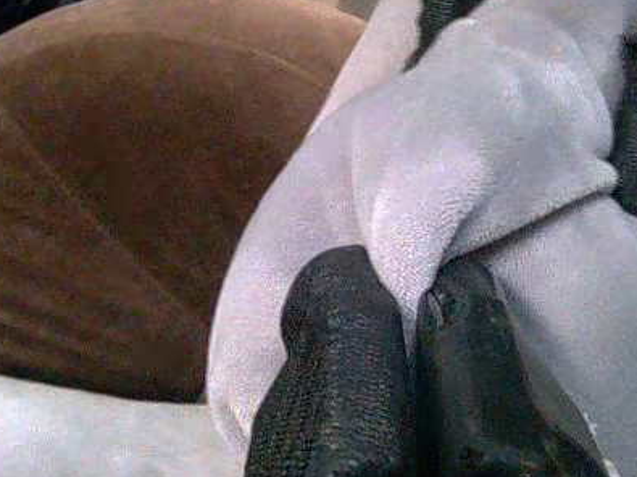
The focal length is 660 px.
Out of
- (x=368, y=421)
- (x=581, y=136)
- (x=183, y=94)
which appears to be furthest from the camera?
(x=183, y=94)

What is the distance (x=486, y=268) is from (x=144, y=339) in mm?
579

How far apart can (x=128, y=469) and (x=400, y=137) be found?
1.181 ft

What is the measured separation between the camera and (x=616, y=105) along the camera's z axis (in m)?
0.123

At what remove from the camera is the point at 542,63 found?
0.379ft

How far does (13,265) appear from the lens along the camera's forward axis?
572 millimetres

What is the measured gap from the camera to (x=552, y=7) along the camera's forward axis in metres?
0.134

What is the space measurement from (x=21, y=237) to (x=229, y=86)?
0.751 ft

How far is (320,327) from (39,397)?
1.337 feet

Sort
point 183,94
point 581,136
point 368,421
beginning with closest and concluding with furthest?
point 368,421
point 581,136
point 183,94

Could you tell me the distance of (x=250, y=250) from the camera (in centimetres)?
11.9

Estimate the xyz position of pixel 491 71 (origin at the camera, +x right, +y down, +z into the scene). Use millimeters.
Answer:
(28, -27, 105)

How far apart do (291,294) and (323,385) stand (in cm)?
2.5

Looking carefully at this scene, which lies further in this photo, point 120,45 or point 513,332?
point 120,45

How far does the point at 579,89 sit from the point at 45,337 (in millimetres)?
565

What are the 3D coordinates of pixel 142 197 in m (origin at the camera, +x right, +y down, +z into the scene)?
(-0.150, -0.035, 0.568)

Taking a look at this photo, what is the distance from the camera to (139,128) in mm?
538

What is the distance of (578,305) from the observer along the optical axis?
0.097 meters

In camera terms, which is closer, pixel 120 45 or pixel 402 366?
pixel 402 366

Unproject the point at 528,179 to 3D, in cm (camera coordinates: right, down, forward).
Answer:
(3.1, -0.9, 9.6)

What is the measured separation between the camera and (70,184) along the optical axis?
56.5 centimetres

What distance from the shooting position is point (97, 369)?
0.614 meters

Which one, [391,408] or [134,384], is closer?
[391,408]
